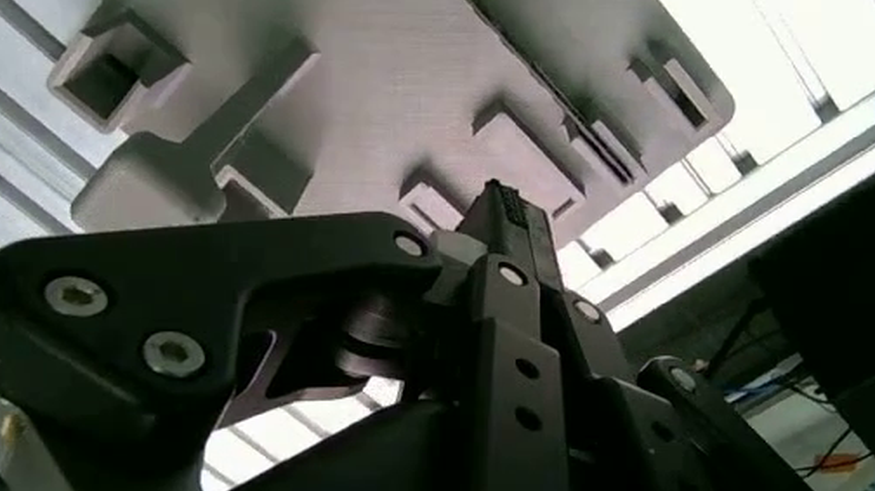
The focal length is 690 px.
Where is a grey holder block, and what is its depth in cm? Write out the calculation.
Location: (118, 72)
Edge pixels: (81, 116), (153, 31)
Size in pixels = sqrt((153 - 81)^2 + (116 - 31)^2) = 111 px
True size ≈ 4.6 cm
Distance = focal length * true size / size in pixels = 690 * 4.6 / 111 = 28.6 cm
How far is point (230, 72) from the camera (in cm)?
29.4
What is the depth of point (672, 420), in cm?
9.7
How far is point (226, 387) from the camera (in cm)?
7.3
